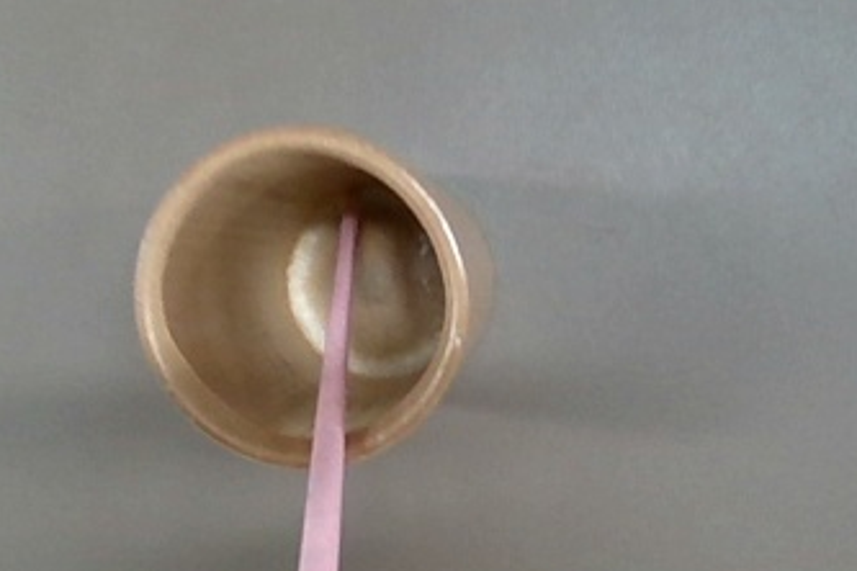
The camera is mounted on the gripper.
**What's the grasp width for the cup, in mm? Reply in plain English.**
A gripper closing on the cup needs an opening of about 85 millimeters.

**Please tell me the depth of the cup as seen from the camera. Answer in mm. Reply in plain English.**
The distance between the lens and the cup is 307 millimeters.

